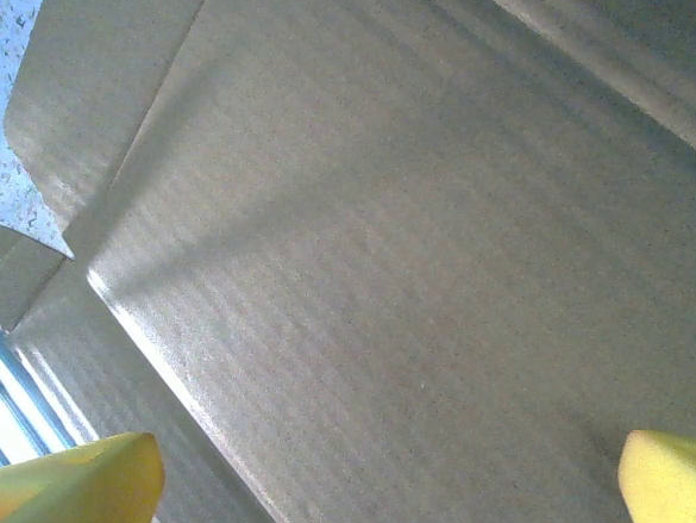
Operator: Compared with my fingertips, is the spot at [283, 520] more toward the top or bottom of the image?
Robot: bottom
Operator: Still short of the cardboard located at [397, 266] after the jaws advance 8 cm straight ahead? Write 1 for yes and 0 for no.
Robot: 0
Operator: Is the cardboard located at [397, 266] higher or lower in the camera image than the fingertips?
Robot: higher
